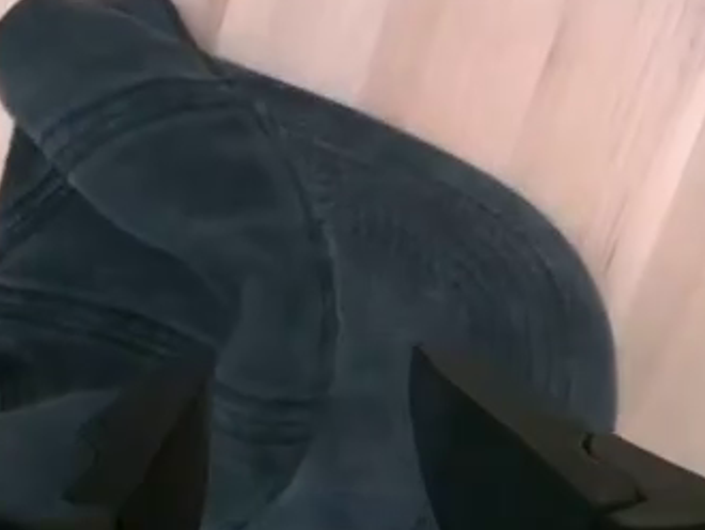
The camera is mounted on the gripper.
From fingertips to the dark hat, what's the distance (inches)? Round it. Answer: 3 inches
